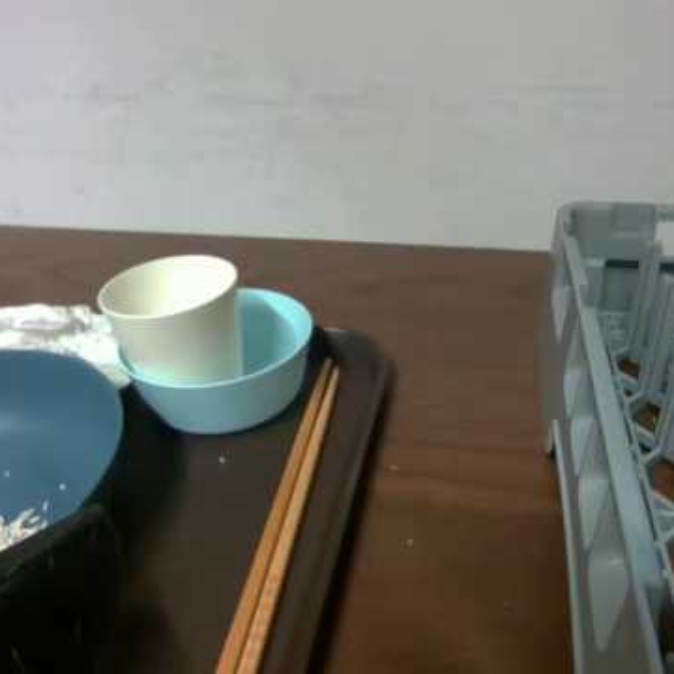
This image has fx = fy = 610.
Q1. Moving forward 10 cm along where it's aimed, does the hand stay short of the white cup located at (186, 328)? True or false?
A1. True

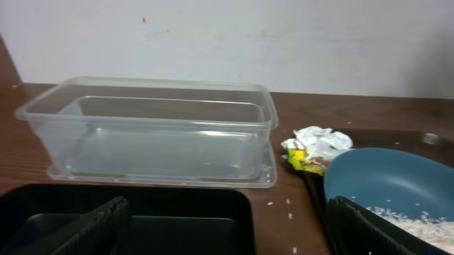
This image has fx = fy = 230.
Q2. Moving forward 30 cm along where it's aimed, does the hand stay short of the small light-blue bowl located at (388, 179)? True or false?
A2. False

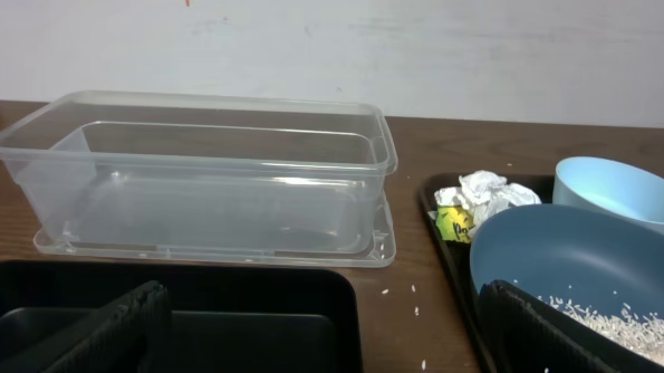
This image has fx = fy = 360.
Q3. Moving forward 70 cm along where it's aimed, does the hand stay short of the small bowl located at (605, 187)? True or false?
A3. False

